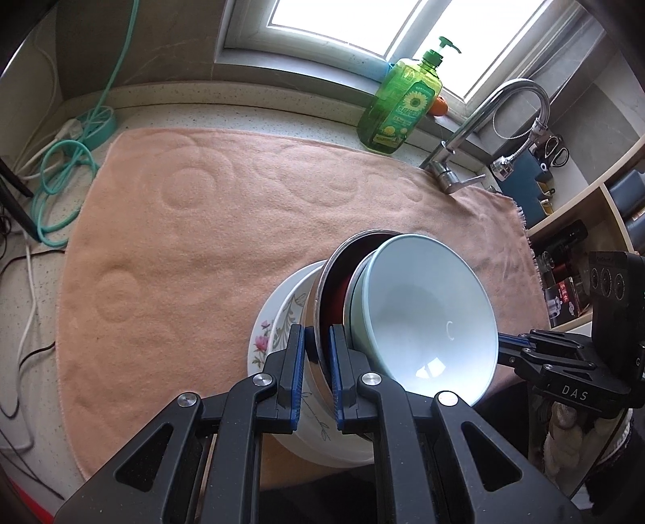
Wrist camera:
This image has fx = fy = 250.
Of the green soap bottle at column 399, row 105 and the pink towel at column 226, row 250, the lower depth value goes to the pink towel.
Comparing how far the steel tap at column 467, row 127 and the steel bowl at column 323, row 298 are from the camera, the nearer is the steel bowl.
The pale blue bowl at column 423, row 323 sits 149 millimeters from the camera.
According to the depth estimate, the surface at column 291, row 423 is 67 millimeters from the camera.
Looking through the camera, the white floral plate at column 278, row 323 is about 175 millimeters away.
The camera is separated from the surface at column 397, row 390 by 72 millimeters.
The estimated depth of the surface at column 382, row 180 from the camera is 369 millimeters.
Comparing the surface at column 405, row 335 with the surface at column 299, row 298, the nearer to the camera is the surface at column 405, row 335.
